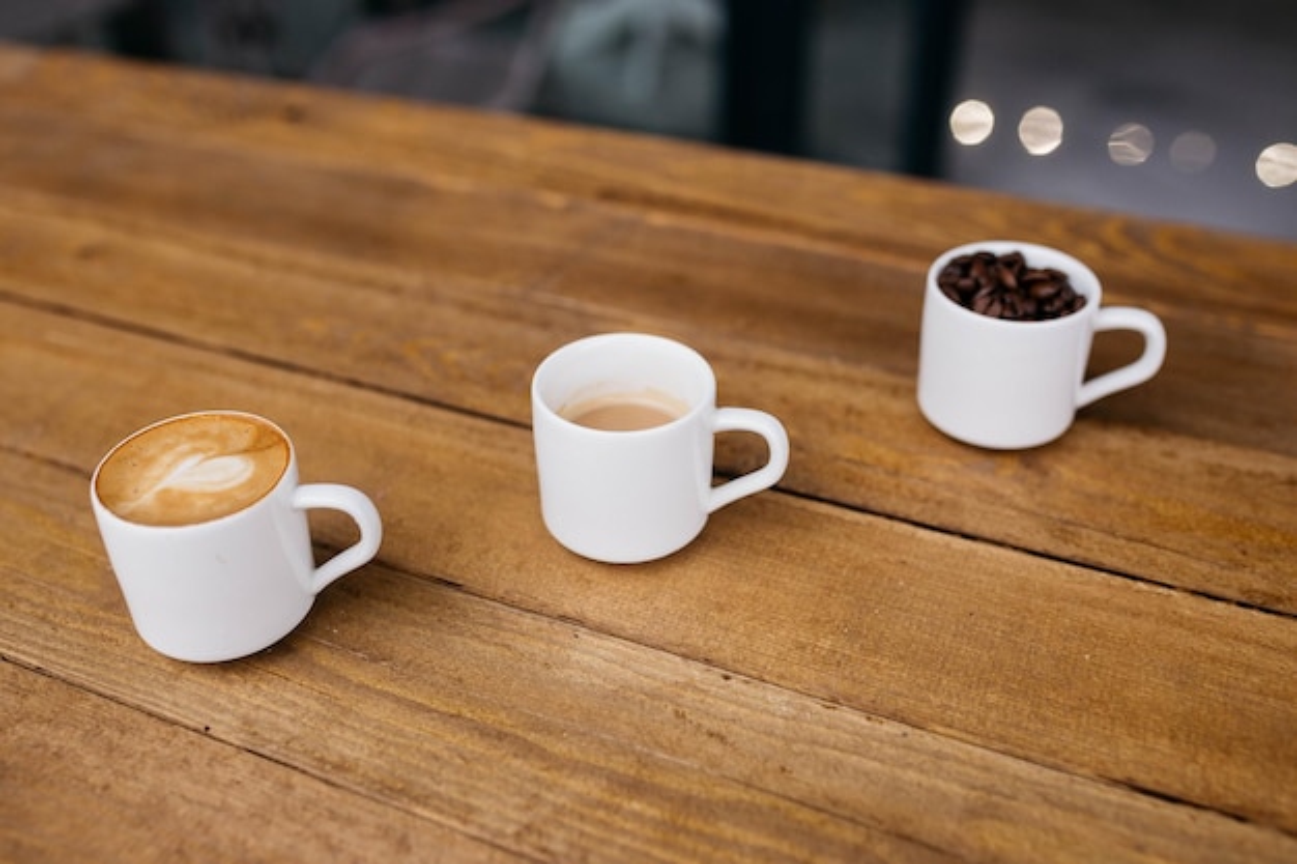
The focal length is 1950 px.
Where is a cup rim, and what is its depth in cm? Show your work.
Location: (204, 523)
Edge pixels: (90, 494), (295, 448)
Size in pixels = √((295 − 90)² + (494 − 448)²) = 210 px
Real size ≈ 6.7 cm
Depth = focal length × real size / size in pixels = 1950 × 6.7 / 210 = 62.2 cm
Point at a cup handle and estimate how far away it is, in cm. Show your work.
Location: (357, 514)
Edge pixels: (334, 483), (349, 572)
Size in pixels = √((349 − 334)² + (572 − 483)²) = 90 px
Real size ≈ 3.0 cm
Depth = focal length × real size / size in pixels = 1950 × 3.0 / 90 = 65.0 cm
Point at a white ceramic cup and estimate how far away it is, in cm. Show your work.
Location: (231, 564)
Edge pixels: (123, 593), (382, 527)
Size in pixels = √((382 − 123)² + (593 − 527)²) = 267 px
Real size ≈ 8.5 cm
Depth = focal length × real size / size in pixels = 1950 × 8.5 / 267 = 62.1 cm
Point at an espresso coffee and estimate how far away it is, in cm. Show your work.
Location: (193, 469)
Edge pixels: (96, 492), (289, 448)
Size in pixels = √((289 − 96)² + (492 − 448)²) = 198 px
Real size ≈ 6.4 cm
Depth = focal length × real size / size in pixels = 1950 × 6.4 / 198 = 63.0 cm
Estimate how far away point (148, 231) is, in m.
0.915
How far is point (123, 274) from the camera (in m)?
0.875
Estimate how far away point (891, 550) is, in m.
0.686
